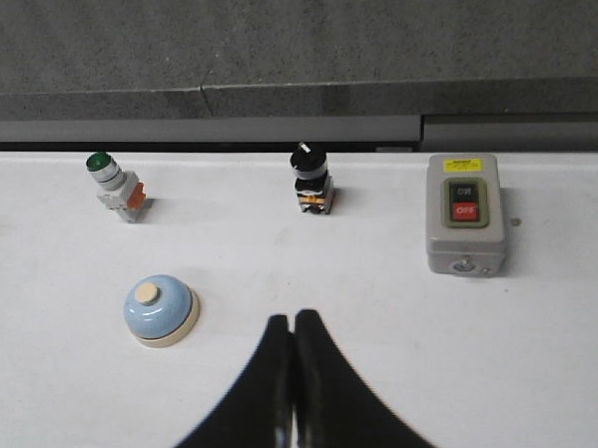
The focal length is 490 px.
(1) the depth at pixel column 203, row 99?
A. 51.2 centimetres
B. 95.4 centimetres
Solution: A.
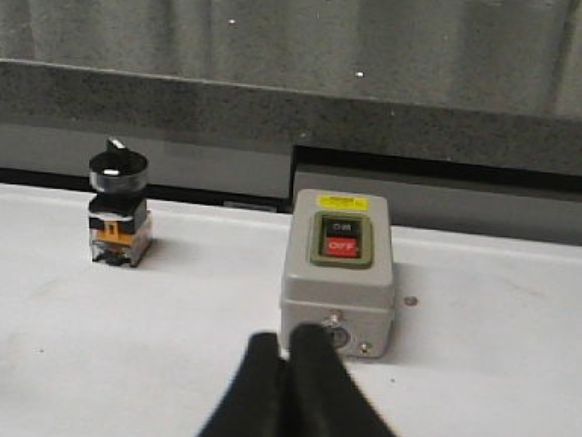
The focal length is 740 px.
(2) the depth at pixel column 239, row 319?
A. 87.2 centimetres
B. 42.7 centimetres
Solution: B.
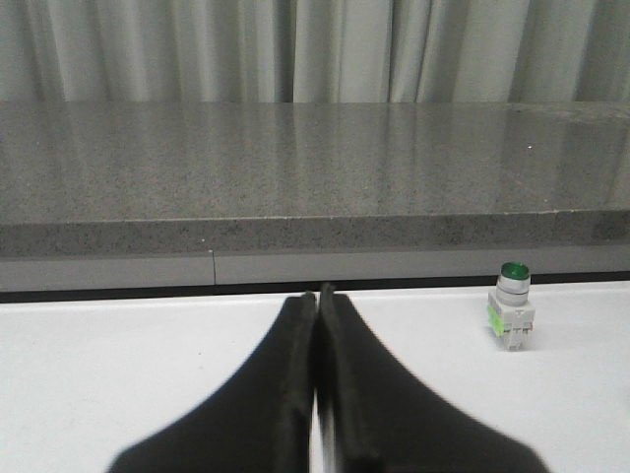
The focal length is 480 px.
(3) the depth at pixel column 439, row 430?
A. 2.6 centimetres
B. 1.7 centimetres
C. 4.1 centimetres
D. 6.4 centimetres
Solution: D.
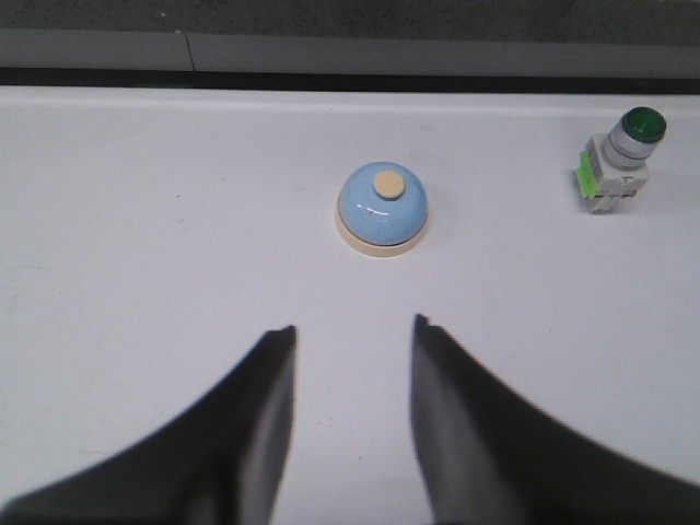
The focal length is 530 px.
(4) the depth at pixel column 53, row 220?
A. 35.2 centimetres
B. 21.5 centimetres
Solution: A.
